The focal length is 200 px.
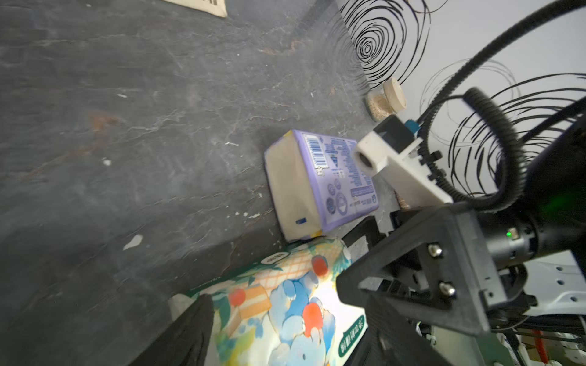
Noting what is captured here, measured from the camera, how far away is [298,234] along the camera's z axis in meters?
0.21

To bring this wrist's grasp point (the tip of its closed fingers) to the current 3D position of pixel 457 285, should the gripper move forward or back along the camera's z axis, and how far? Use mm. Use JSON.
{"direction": "forward", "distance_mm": 21}

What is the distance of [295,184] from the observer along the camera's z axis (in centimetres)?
20.2

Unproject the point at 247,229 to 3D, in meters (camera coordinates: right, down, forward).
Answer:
(-0.042, 0.040, 0.198)

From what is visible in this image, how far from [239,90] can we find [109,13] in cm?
11.9

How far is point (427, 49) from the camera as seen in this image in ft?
1.81

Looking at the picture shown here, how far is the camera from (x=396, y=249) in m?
0.13

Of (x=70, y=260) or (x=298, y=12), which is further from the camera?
(x=298, y=12)

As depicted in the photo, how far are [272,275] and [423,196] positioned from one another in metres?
0.14

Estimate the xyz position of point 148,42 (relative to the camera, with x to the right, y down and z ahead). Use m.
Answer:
(-0.128, -0.121, 0.184)

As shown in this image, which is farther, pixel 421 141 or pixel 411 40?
pixel 411 40

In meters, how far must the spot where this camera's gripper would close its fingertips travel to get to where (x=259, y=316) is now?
0.04

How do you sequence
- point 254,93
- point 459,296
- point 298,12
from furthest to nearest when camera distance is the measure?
point 298,12 > point 254,93 > point 459,296

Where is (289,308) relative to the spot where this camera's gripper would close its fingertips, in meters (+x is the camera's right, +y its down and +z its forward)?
(-0.001, 0.025, 0.040)

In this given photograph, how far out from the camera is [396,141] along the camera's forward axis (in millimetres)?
180

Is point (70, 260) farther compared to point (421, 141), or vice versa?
point (421, 141)

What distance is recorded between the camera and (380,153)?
18.0cm

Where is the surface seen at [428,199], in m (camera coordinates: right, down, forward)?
(0.116, 0.011, 0.173)

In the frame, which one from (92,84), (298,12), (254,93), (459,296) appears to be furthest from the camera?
(298,12)

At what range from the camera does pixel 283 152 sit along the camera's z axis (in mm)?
210

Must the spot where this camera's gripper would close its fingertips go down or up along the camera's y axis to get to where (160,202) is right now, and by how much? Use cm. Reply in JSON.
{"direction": "up", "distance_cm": 3.8}

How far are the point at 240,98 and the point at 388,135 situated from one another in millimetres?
167

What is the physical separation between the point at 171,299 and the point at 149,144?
0.11 meters

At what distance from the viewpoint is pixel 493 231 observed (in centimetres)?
15.2

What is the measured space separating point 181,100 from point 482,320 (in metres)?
0.26

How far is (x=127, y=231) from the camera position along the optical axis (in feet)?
0.45

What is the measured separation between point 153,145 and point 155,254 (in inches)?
3.10
